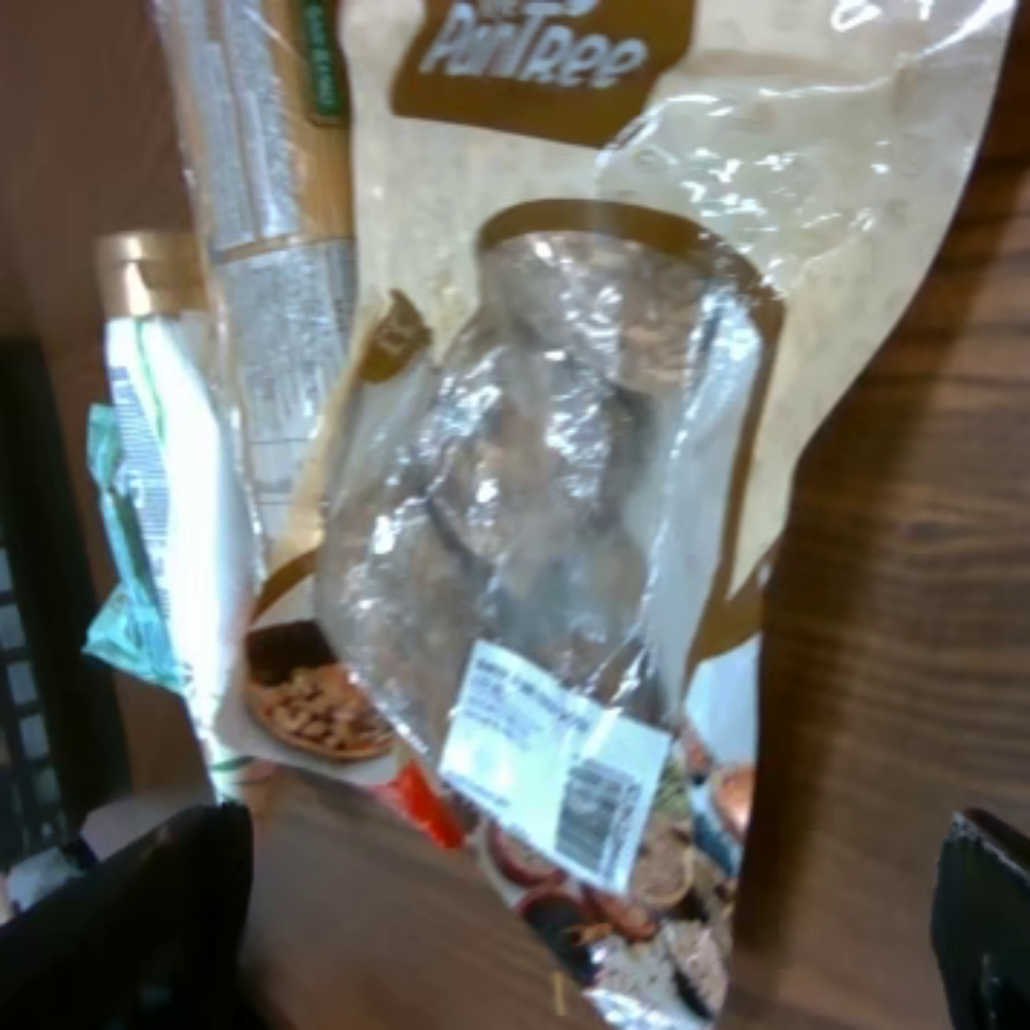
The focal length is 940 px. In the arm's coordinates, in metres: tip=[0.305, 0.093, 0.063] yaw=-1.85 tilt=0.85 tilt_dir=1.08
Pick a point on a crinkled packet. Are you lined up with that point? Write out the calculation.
Crinkled packet: at (662, 174)
Going straight down, the gripper lands at: (961, 653)
Offset right in the picture: about -0.040 m
Offset up in the picture: about 0.071 m
Picture right, in the arm's axes = (cos(yaw), sin(yaw)) = (cos(-1.85), sin(-1.85)) = (-0.276, -0.961)
Picture up, in the arm's axes = (-sin(yaw), cos(yaw)) = (0.961, -0.276)
Move = offset right * picture right + offset up * picture up = -0.040 * (-0.276, -0.961) + 0.071 * (0.961, -0.276) = (0.079, 0.019) m
New position = tip + move = (0.305, 0.093) + (0.079, 0.019) = (0.384, 0.112) m
Distance to move = sqrt(0.079^2 + 0.019^2) = 0.081 m
Lined up (within 0.02 m)? 0.081 >= 0.02, so no
